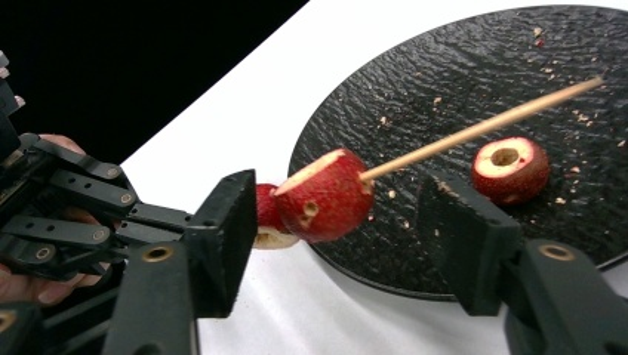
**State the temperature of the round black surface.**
The photo can't show its temperature, so I can't tell.

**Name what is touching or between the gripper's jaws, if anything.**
Red fruit pieces on a wooden skewer

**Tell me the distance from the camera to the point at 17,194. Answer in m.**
0.156 m

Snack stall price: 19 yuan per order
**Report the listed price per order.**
19 yuan

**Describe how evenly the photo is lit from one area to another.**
The table area is brightly lit, while the upper left corner is almost completely black.

